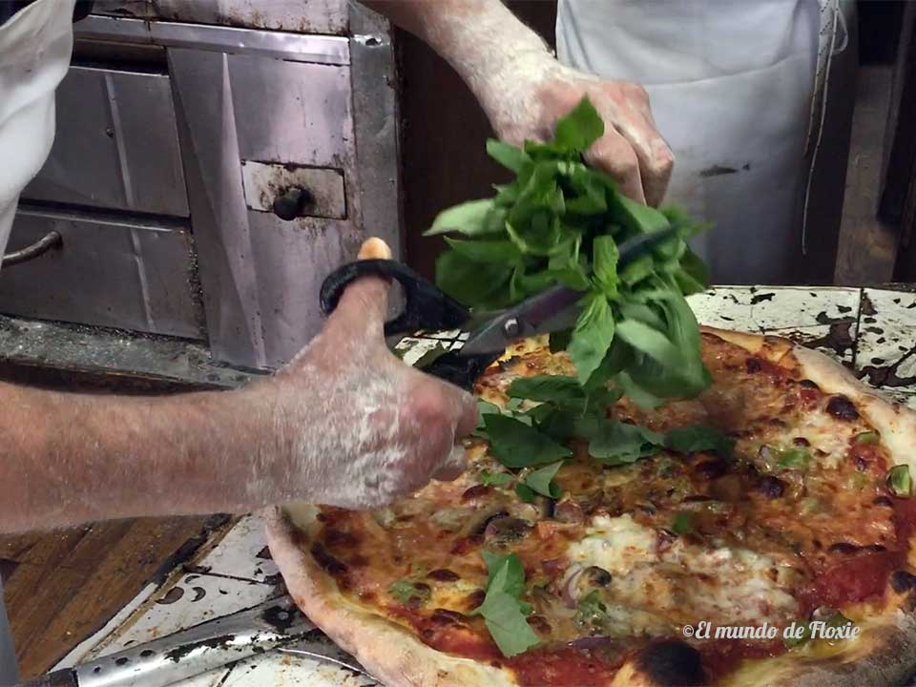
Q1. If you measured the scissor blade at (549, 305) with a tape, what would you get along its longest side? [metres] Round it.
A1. 0.14 metres

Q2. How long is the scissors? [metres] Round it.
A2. 0.20 metres

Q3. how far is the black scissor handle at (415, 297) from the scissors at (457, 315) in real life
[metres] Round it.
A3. 0.03 metres

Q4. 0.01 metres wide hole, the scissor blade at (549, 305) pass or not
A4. Nope

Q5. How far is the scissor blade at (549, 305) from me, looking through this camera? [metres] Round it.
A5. 0.87 metres

